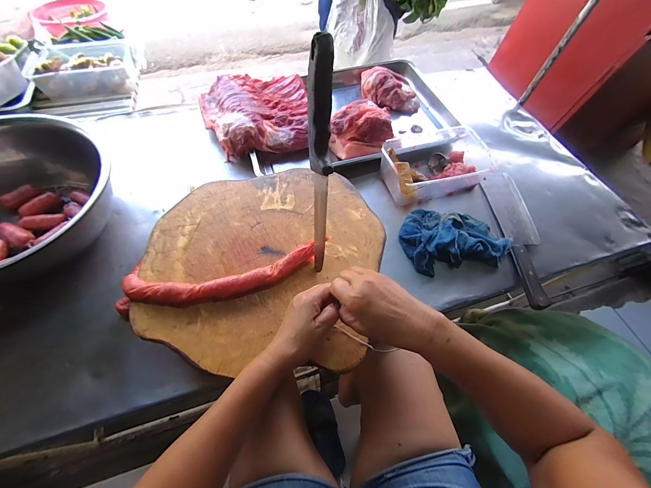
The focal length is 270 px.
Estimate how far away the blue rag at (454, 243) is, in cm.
60.8
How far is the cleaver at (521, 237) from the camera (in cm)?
62.7
